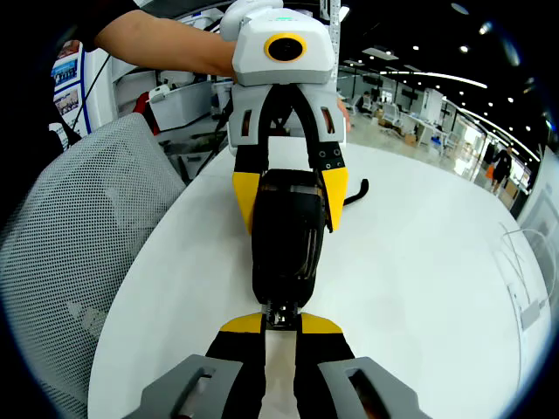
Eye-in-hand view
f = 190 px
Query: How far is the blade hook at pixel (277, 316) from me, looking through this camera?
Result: About 4.7 in
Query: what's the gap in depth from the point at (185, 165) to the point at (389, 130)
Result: About 82.5 in
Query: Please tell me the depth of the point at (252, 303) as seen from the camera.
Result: About 5.5 in
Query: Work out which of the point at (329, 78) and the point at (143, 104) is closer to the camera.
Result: The point at (329, 78)
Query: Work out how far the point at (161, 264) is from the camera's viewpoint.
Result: About 6.3 in
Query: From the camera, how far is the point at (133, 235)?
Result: About 7.4 in
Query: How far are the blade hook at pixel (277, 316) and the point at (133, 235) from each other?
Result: About 8.3 in
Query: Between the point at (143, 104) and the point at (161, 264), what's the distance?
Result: About 52.3 in
